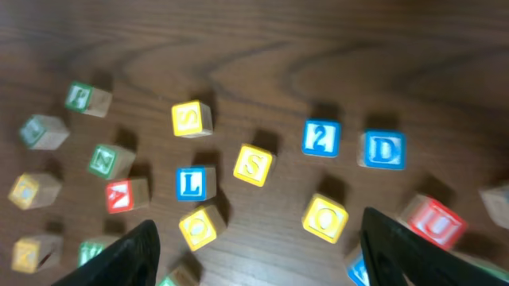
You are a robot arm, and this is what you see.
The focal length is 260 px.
If image x increased to the left instead, would the x of the yellow cube @ <326, 214> minus the x of the light-wood cube @ <36, 187> be negative or positive?
a) positive
b) negative
Answer:
b
Is this statement false or true: the yellow cube @ <326, 214> is not to the right of the light-wood cube @ <36, 187>?
a) true
b) false
Answer:
b
